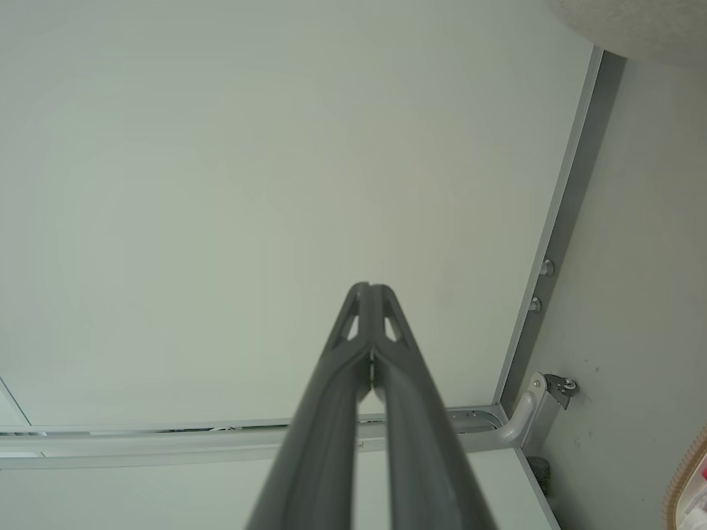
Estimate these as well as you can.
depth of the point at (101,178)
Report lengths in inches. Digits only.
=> 23.4
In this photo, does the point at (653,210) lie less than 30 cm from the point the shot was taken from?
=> no
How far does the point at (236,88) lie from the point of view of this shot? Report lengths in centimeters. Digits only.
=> 55.1
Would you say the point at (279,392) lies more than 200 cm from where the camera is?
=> no
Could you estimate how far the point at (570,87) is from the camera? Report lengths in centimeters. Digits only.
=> 57.5
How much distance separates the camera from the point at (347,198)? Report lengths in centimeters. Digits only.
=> 64.6
